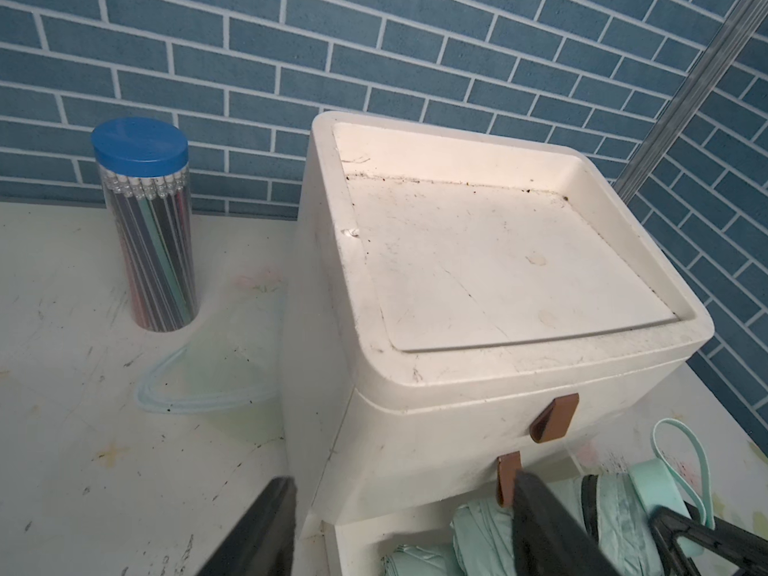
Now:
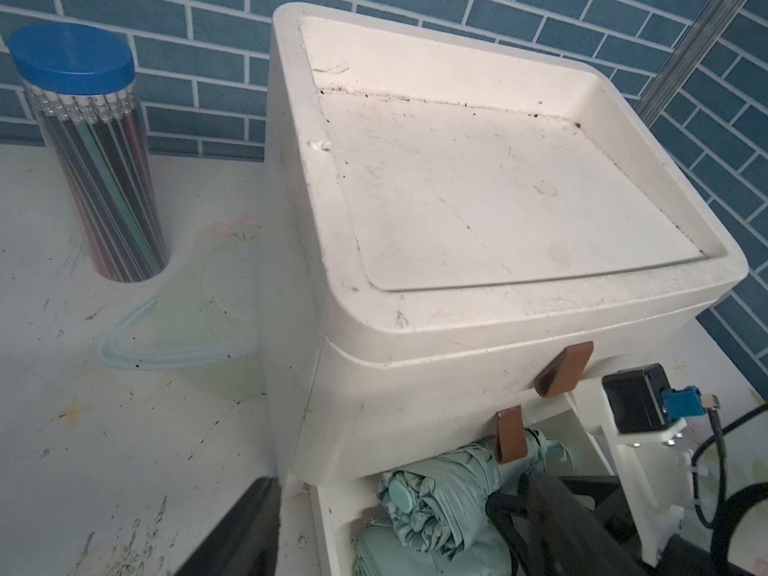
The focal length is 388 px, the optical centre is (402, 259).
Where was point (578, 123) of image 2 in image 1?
[565, 197]
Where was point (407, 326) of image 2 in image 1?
[421, 380]
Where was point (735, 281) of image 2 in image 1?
[702, 340]
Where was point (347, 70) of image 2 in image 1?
[368, 160]
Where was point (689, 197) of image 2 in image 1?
[660, 266]
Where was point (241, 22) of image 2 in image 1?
[271, 102]
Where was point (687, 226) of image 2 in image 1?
[661, 290]
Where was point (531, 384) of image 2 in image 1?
[526, 431]
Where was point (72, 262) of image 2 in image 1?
[113, 313]
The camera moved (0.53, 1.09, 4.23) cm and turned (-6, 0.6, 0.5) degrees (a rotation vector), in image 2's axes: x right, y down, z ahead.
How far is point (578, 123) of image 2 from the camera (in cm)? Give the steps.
In image 1: (565, 197)
Lens distortion: small, but non-square pixels can throw off triangulation
Depth by eye: about 33.2 cm
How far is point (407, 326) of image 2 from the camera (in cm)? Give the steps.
In image 1: (421, 380)
Lens distortion: small, but non-square pixels can throw off triangulation
Depth by eye: about 13.9 cm
